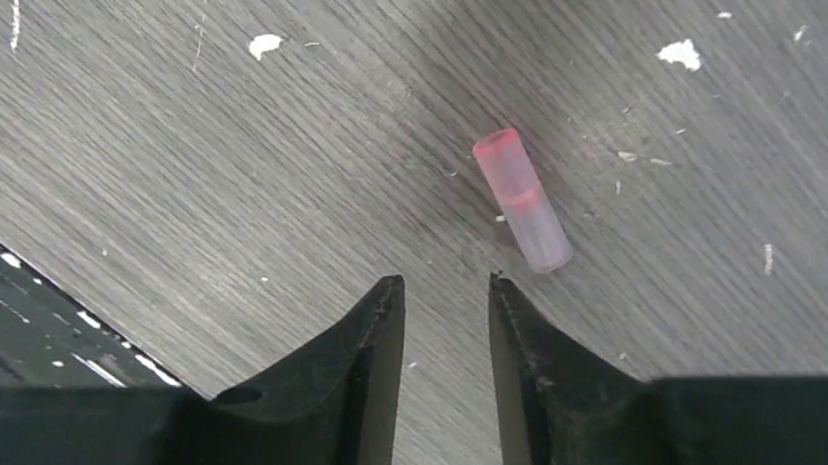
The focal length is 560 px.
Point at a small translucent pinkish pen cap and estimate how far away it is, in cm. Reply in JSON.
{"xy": [501, 153], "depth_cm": 14.8}
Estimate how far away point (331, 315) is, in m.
0.181
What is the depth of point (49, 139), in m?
0.165
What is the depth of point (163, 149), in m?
0.163
